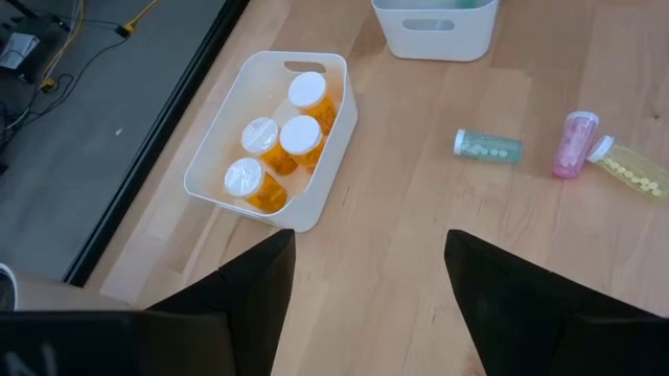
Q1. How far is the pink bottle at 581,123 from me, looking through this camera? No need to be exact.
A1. It's 13 inches away.

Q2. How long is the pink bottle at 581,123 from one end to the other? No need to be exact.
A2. 3 inches or so.

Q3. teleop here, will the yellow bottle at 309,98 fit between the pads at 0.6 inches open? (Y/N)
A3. N

